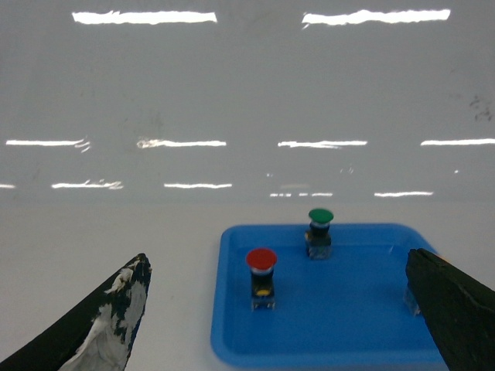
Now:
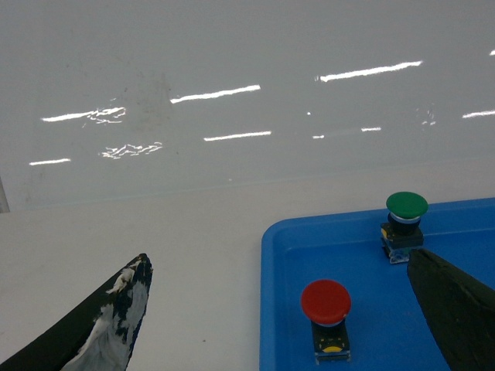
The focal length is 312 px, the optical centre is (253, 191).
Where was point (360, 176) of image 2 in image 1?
[298, 208]
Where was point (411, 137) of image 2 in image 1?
[336, 185]
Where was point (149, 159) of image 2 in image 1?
[135, 176]
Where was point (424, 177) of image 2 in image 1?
[343, 213]
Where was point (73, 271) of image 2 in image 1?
[62, 251]
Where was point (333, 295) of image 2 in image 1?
[267, 256]
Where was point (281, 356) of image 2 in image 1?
[229, 300]
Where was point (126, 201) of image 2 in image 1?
[108, 207]
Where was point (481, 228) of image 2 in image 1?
[372, 243]
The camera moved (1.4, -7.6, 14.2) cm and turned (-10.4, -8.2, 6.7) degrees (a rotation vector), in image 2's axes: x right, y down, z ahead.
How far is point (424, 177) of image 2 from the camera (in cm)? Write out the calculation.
Match in image 1: (343, 213)
Lens distortion: small
With the camera's turn undone = (343, 213) rotated by (10.4, 8.2, -6.7) degrees = (393, 142)
Shift in y = 142 - 177 = -35 px
Pixels from centre = 142 - 191 = -49 px
Depth = (focal length · move down - pixels from centre · move ahead) / shift = (312 · (-7.6) - (-49) · 14.2) / (-35) = (-2371.2 - (-695.8)) / (-35) = -1675.4 / (-35) = 47.9 cm
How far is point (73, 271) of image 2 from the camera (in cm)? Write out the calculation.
Match in image 1: (62, 251)
Lens distortion: small
With the camera's turn undone = (62, 251) rotated by (10.4, 8.2, -6.7) degrees = (126, 209)
Shift in y = 209 - 271 = -62 px
Pixels from centre = 209 - 191 = 18 px
Depth = (focal length · move down - pixels from centre · move ahead) / shift = (312 · (-7.6) - 18 · 14.2) / (-62) = (-2371.2 - 255.6) / (-62) = -2626.8 / (-62) = 42.4 cm
